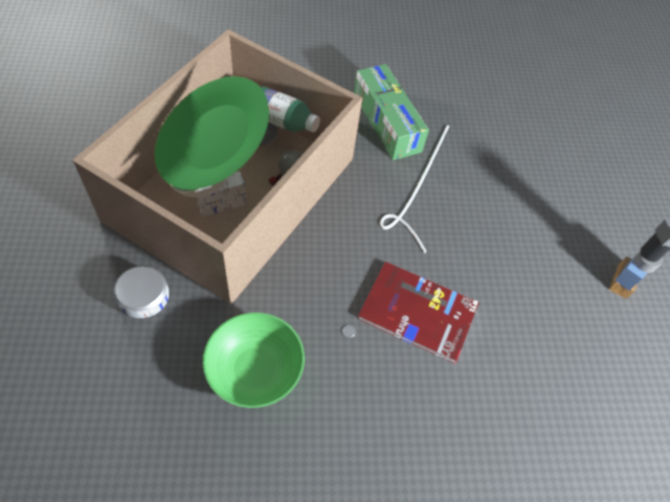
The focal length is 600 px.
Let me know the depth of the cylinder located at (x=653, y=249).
1003 millimetres
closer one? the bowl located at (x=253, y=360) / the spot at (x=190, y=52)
the bowl located at (x=253, y=360)
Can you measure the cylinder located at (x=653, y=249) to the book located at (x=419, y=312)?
404 millimetres
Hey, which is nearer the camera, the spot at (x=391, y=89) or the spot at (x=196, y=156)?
the spot at (x=196, y=156)
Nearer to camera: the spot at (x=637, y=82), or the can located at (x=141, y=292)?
the can located at (x=141, y=292)
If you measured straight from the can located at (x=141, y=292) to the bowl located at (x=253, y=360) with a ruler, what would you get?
217 millimetres
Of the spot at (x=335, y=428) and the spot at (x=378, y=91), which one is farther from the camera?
the spot at (x=378, y=91)
